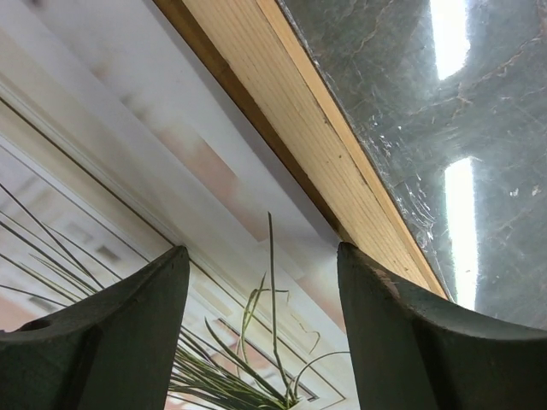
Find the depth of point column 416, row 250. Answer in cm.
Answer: I'd say 16.4 centimetres.
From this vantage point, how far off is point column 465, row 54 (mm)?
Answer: Its depth is about 121 millimetres.
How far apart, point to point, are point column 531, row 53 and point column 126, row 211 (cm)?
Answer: Somewhere around 15.0 centimetres.
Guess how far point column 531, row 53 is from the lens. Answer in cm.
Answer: Around 12.3 centimetres.
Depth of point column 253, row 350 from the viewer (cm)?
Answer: Its depth is about 18.7 centimetres.
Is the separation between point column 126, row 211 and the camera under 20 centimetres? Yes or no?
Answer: yes
